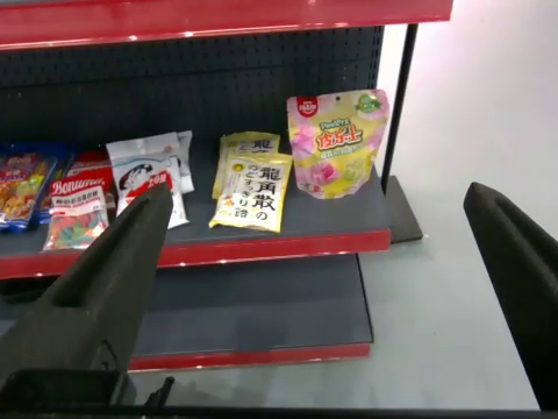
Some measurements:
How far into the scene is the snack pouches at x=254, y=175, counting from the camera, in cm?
About 77 cm
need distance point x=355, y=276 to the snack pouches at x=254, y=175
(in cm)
About 51 cm
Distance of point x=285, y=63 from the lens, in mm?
About 773 mm
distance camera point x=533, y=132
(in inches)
About 63 in
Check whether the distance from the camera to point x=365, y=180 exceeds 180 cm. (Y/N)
N
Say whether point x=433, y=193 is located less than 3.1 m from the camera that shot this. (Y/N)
Y
